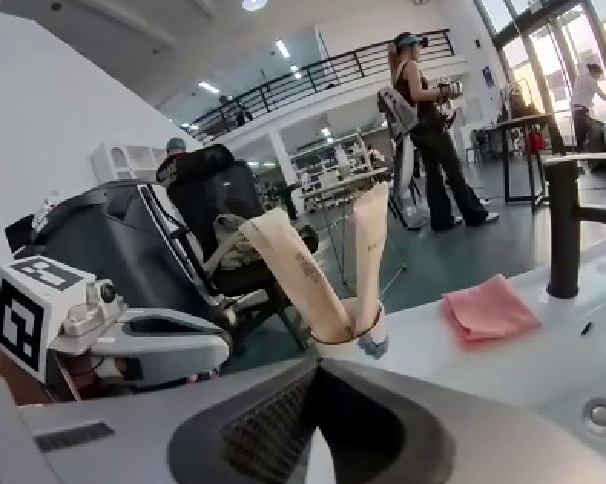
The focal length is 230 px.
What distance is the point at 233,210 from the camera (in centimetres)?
134.3

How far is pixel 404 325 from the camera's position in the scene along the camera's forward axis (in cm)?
28.8

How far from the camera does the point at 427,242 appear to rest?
1.64 m

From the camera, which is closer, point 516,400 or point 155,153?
point 516,400

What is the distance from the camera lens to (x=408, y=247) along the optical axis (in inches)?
66.60

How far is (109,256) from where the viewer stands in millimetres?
811

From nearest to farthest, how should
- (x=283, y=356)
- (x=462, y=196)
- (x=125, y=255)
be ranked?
(x=125, y=255)
(x=283, y=356)
(x=462, y=196)

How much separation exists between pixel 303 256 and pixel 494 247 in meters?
1.55

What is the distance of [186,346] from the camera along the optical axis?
0.510ft

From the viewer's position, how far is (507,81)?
3.03 metres

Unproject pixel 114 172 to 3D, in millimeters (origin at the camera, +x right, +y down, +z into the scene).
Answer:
(-1877, -696, 1946)

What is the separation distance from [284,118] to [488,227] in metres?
4.92

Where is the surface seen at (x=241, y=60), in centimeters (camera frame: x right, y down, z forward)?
(-148.8, -419.4, 457.3)

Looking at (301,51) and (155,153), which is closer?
(155,153)

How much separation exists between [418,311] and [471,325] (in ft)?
0.27

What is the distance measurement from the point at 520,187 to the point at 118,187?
318.8cm

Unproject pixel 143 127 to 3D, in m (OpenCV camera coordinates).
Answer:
(-2.139, -1.518, 2.638)

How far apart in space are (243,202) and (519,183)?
2816 millimetres

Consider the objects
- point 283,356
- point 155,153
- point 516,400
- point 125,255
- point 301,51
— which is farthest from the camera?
point 301,51

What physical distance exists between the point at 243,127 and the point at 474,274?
563.3 centimetres

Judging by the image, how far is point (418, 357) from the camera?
0.764 feet

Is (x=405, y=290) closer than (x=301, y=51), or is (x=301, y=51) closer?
(x=405, y=290)

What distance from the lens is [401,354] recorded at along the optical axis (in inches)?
9.70
